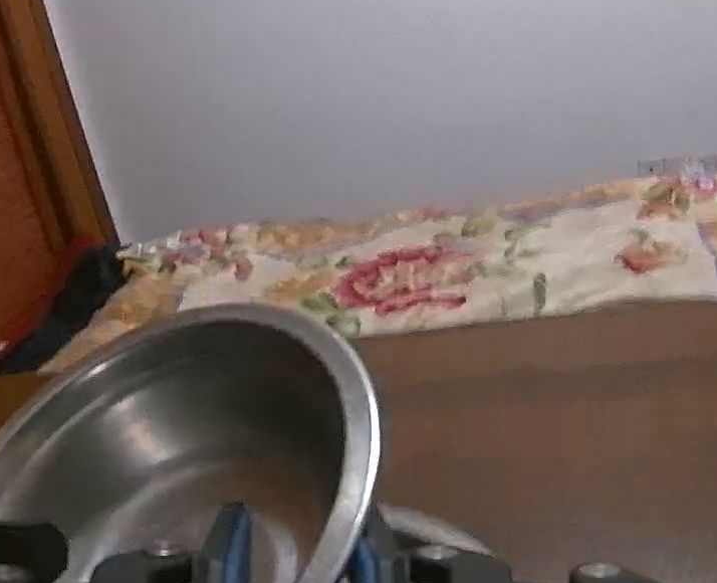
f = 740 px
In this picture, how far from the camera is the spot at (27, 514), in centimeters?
The depth is 17.8 cm.

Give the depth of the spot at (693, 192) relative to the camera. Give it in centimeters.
Approximately 132.6 cm.

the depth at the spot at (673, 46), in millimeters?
1916 mm from the camera.

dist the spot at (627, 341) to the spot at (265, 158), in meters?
1.993 m or so.

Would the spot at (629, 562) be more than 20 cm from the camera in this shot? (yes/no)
yes

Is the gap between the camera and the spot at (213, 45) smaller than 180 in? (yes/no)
yes

